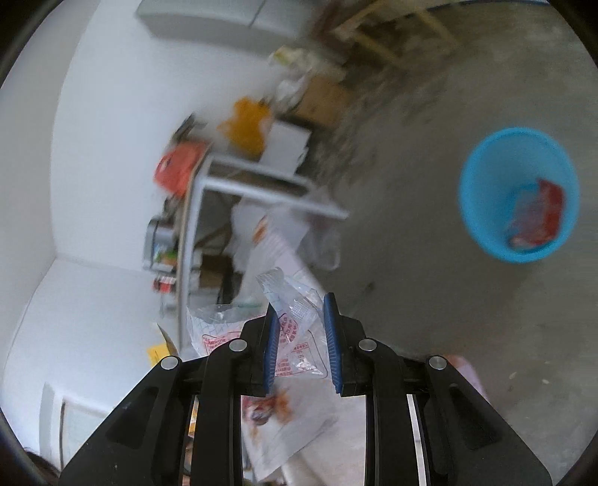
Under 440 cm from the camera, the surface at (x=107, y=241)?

Yep

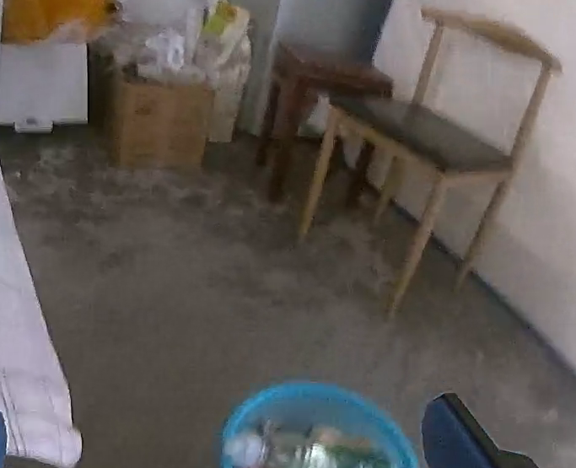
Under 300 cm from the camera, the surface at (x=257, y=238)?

Yep

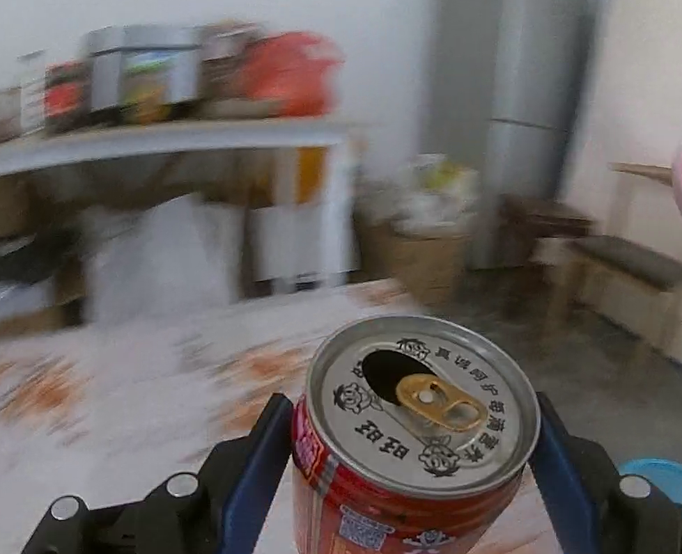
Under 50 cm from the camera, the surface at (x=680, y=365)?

Nope

